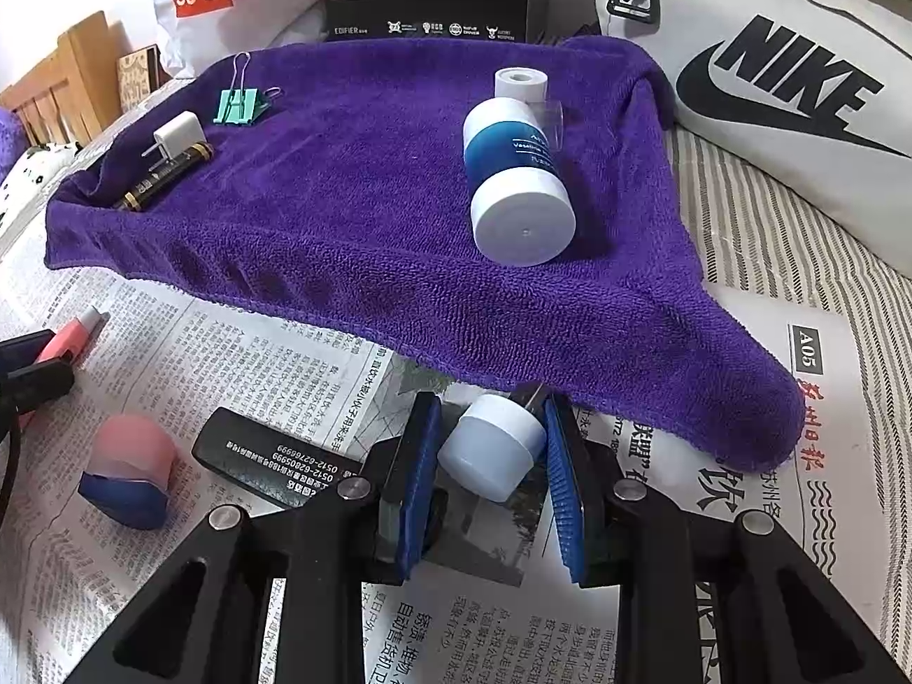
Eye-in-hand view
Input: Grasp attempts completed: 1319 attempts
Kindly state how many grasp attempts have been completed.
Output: A total of 1319 grasp attempts have been completed.
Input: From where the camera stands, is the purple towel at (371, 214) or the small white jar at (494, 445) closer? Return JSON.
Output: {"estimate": "small white jar"}
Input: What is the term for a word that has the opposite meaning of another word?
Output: An antonym.
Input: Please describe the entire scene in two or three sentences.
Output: A purple towel lies on a surface partly covered with Chinese-language newspaper, and it holds a white-and-blue bottle, a white roll, a teal binder clip, a white plug and a black-and-gold tube. In the foreground, a black gripper with blue pads holds a small container with a white lid. A white item bearing the Nike logo rests on striped fabric at the right.
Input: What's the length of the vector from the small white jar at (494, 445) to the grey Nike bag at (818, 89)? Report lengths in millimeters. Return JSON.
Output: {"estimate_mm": 235}
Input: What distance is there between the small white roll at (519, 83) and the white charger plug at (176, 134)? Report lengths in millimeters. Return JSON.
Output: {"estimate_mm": 217}
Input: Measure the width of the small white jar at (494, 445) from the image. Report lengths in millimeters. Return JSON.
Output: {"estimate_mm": 23}
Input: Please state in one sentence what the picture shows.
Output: A black gripper with blue pads holds a small white-lidded container above newspaper, in front of a purple towel with several small items on it.
